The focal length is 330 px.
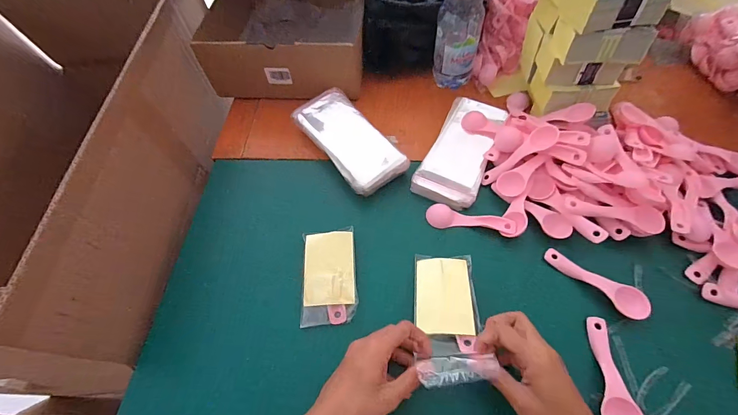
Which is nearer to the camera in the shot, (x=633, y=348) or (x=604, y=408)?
(x=604, y=408)

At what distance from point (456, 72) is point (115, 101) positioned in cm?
47.2

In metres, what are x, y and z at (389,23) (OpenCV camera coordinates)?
(0.033, -0.301, 0.544)

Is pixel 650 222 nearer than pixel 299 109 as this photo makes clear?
Yes

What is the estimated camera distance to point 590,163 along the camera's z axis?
1.419 ft

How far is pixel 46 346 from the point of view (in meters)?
0.300

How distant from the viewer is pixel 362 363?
0.300 meters

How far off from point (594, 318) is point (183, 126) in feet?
2.017

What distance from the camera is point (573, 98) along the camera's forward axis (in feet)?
1.529

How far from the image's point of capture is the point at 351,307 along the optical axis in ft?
1.264

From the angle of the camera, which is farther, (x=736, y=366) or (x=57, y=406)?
(x=57, y=406)

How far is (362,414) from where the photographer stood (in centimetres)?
28.1

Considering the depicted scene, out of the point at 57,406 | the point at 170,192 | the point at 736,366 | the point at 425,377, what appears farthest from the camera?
the point at 57,406

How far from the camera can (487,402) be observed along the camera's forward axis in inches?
12.67

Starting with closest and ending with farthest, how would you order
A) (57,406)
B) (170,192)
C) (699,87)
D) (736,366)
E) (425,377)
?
(425,377)
(736,366)
(170,192)
(699,87)
(57,406)

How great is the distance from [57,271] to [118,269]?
7.8 centimetres

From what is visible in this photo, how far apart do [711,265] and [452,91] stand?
41.0 cm

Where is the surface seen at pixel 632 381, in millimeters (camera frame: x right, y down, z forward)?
(269, 177, 338)

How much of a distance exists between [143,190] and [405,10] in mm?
471

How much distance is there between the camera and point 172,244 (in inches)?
19.14

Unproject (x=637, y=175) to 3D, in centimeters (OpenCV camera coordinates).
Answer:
(32.1, -3.8, 39.6)

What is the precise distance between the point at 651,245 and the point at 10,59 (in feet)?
3.526

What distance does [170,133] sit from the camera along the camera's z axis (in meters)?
0.491
